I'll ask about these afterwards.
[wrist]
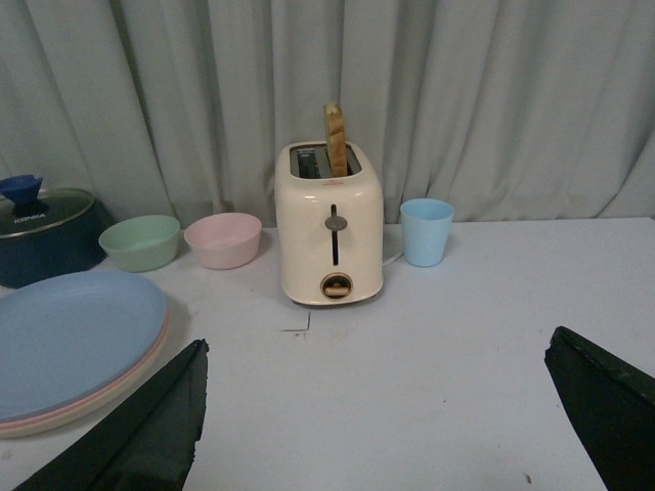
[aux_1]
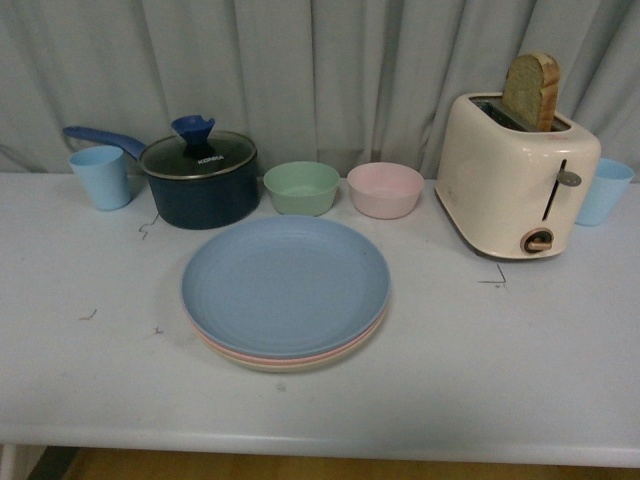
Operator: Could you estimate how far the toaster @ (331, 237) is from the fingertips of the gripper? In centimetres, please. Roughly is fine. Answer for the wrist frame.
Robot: I estimate 37 cm.
